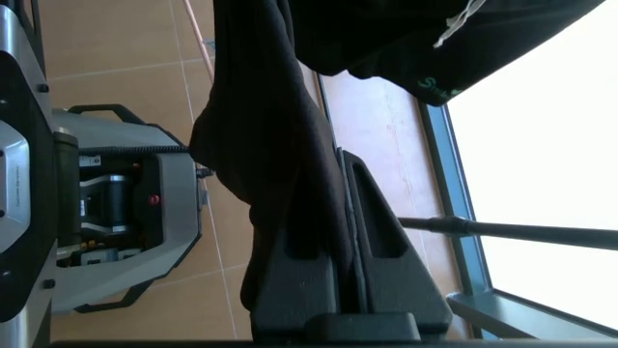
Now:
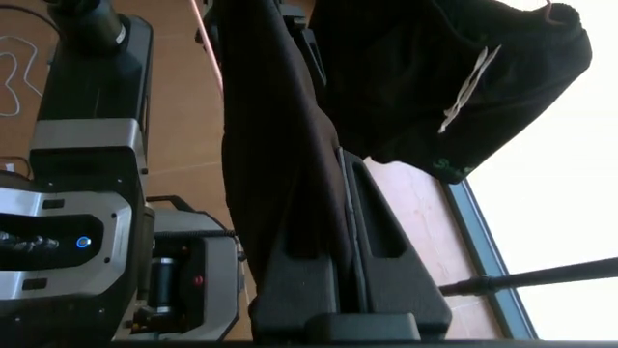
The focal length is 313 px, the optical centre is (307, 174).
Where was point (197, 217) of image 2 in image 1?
[148, 131]
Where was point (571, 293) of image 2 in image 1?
[520, 209]
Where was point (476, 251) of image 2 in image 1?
[442, 169]
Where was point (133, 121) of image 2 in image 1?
[7, 11]
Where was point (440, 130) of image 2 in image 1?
[436, 45]
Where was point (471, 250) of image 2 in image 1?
[437, 168]
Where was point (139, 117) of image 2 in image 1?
[15, 7]
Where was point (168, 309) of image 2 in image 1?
[124, 228]
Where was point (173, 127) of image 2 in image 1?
[108, 15]
